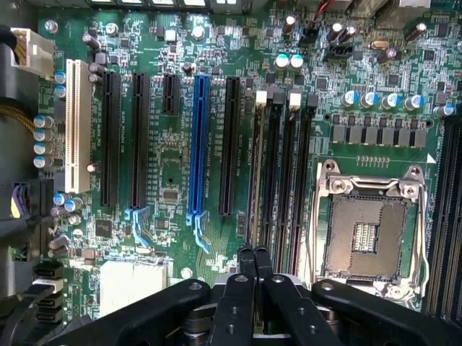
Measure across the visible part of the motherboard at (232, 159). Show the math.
Real span ≈ 27.0 cm
Edges: (36, 165), (440, 153)
Span in the image = √((440 − 36)² + (165 − 153)²) = 404 px
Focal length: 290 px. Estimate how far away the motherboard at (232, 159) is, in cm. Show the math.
Distance from the camera = focal length × real span ÷ span in the image = 290 × 27.0 ÷ 404 = 19.4 cm
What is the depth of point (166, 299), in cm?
9.3
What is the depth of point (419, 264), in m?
0.191
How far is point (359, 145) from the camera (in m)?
0.188
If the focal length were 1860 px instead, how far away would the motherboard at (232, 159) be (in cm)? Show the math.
Distance from the camera = focal length × real span ÷ span in the image = 1860 × 27.0 ÷ 404 = 124.3 cm
